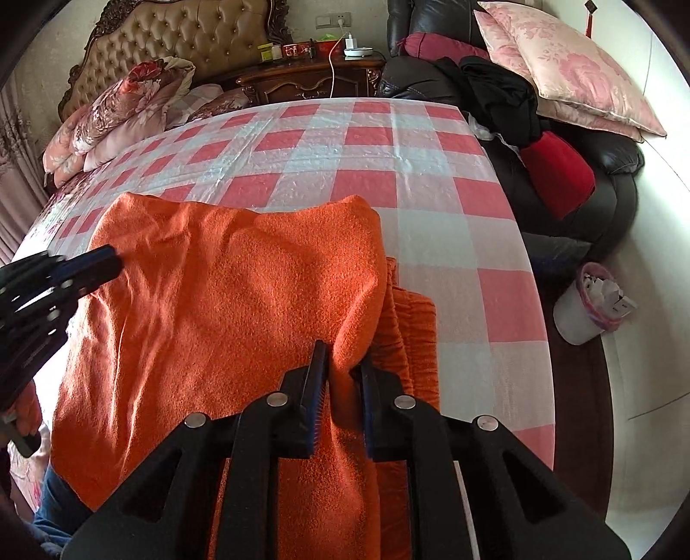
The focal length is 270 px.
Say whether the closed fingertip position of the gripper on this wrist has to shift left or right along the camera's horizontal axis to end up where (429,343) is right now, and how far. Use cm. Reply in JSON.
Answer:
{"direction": "right", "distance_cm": 4.0}

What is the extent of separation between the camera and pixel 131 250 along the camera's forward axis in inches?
6.13

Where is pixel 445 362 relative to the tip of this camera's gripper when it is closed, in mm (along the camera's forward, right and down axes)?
(11, 55, 7)

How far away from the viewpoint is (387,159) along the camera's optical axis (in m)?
0.252

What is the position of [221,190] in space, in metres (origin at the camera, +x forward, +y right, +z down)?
(0.246, -0.133, -0.101)

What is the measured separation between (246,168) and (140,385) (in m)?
0.245

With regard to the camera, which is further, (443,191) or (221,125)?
(221,125)

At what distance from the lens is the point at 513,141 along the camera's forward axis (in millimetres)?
453

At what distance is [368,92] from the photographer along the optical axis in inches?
32.54

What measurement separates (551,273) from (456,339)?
852 mm

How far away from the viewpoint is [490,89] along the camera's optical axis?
0.449 metres

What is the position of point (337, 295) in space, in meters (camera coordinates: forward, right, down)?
(0.130, -0.005, 0.005)

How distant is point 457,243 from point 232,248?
0.157 metres

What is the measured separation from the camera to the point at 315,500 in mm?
87

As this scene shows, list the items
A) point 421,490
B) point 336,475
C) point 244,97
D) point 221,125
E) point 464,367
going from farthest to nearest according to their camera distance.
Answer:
point 244,97, point 221,125, point 464,367, point 336,475, point 421,490

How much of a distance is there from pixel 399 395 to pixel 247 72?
1.542 m

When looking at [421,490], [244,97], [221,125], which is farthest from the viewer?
[244,97]

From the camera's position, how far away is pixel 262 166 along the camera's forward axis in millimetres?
263

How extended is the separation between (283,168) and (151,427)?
25.9 centimetres

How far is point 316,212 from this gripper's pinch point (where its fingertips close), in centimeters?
8.5

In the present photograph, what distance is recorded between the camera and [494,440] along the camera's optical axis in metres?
0.056

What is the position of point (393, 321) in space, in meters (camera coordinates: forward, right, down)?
(0.124, 0.022, 0.017)

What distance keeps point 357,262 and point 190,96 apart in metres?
1.416

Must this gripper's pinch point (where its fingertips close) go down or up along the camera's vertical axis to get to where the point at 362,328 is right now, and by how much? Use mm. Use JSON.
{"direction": "up", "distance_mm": 19}

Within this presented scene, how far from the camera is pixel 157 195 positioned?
0.871 feet

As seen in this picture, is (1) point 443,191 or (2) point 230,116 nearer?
(1) point 443,191

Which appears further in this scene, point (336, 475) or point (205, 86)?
point (205, 86)
